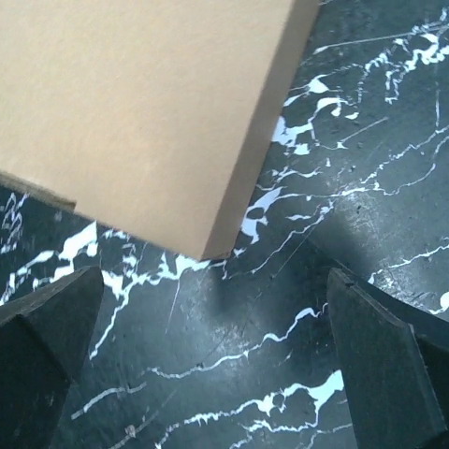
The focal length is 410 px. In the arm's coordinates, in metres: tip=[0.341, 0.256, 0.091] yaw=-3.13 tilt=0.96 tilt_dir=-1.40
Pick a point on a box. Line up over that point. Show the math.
Box: at (107, 100)
Where the gripper would land: (246, 269)
Offset right in the picture ≈ -0.047 m
Offset up in the picture ≈ 0.074 m
Picture right, in the arm's axes = (cos(yaw), sin(yaw)) = (cos(-3.13), sin(-3.13)) = (-1.000, -0.012)
Picture up, in the arm's axes = (-sin(yaw), cos(yaw)) = (0.012, -1.000)
Move = offset right * picture right + offset up * picture up = -0.047 * (-1.000, -0.012) + 0.074 * (0.012, -1.000) = (0.048, -0.073) m
Goal = tip + move = (0.341, 0.256) + (0.048, -0.073) = (0.389, 0.183) m
Length of the move = sqrt(0.048^2 + (-0.073)^2) = 0.087 m
Lined up before moving (within 0.02 m)? 0.087 >= 0.02, so no
